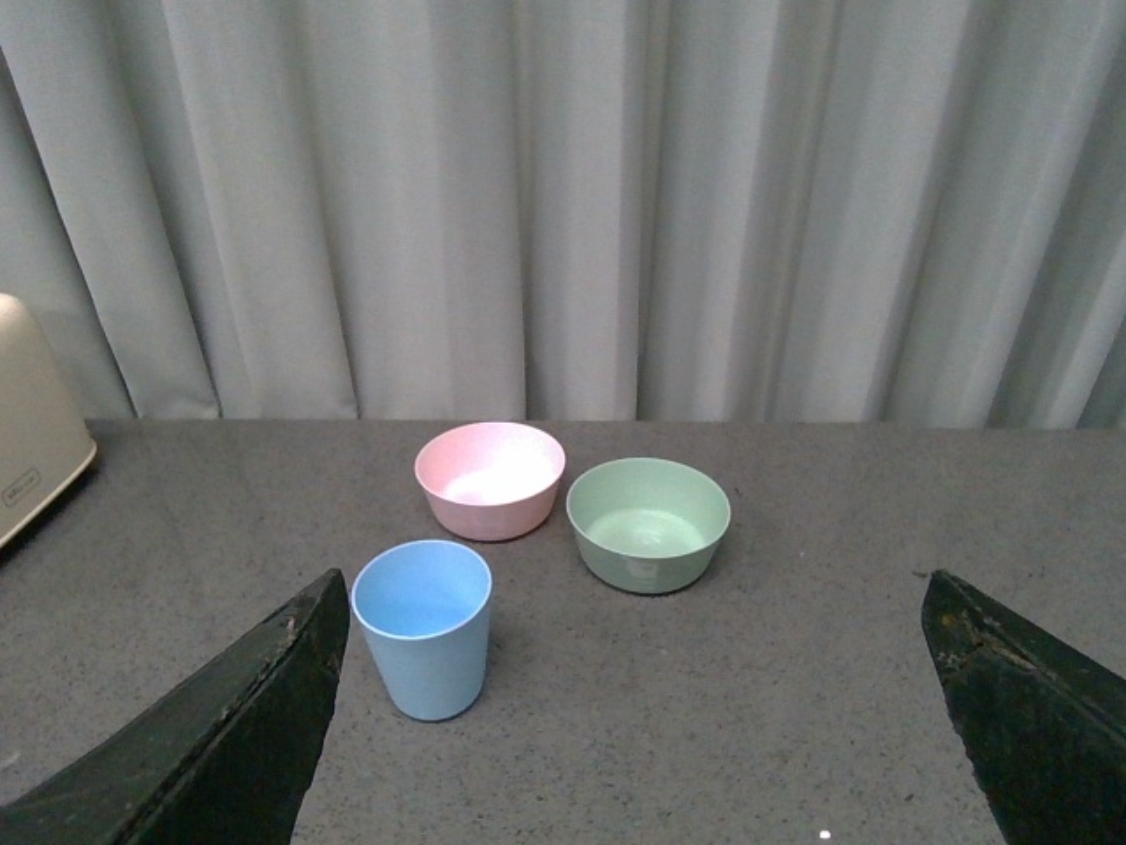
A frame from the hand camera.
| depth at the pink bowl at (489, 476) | 61.8cm. |
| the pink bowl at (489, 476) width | 11.3cm. |
